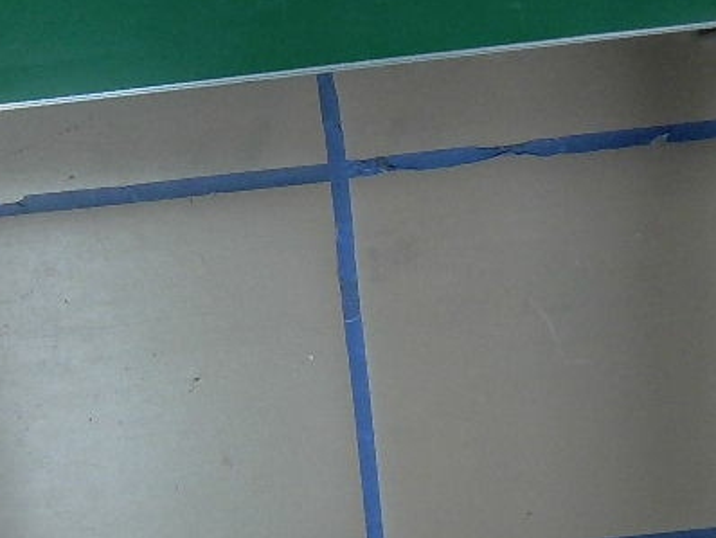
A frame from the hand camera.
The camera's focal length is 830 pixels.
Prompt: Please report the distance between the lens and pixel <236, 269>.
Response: around 47.8 cm

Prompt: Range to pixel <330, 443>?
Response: around 49.3 cm

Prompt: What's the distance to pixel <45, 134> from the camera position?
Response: around 46.6 cm

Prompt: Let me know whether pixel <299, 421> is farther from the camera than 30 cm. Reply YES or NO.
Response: YES

